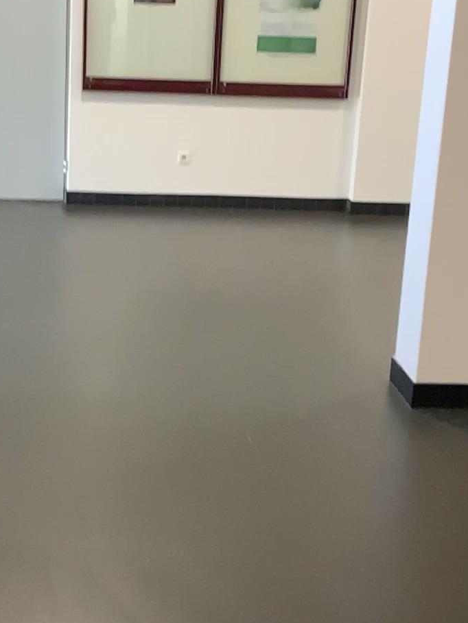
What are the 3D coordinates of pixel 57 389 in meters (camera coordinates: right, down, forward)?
(-0.64, 0.29, 4.01)

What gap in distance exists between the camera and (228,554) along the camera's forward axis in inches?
115

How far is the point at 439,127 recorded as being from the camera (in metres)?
3.84

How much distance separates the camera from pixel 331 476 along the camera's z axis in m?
3.45

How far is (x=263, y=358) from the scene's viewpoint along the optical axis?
14.7ft

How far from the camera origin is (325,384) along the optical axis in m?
4.24

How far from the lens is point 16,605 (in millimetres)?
2601

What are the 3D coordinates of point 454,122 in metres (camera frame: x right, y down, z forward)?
(0.76, -0.65, 3.82)

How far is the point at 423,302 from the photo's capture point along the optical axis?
159 inches

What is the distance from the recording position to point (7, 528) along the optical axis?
9.71 ft

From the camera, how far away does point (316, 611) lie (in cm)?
269

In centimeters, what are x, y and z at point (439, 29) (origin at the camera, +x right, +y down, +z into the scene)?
(70, -96, 377)
